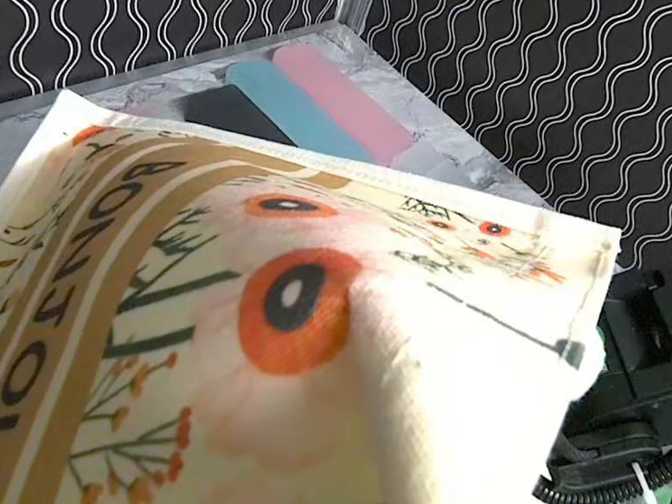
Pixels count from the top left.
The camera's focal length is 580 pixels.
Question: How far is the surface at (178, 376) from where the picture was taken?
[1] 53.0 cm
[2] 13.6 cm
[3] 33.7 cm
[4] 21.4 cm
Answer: 2

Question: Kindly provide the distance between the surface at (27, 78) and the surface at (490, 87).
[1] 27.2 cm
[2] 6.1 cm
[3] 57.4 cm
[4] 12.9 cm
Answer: 3

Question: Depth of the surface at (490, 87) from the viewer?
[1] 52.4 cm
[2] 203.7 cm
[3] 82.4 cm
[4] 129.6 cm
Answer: 3

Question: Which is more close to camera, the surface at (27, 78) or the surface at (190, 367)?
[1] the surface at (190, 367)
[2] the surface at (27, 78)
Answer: 1

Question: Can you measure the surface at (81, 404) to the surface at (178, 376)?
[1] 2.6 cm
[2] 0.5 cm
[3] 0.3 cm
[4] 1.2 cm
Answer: 1

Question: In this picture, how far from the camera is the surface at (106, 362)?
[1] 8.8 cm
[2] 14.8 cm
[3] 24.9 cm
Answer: 2

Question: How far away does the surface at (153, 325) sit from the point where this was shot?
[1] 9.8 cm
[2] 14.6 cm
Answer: 2

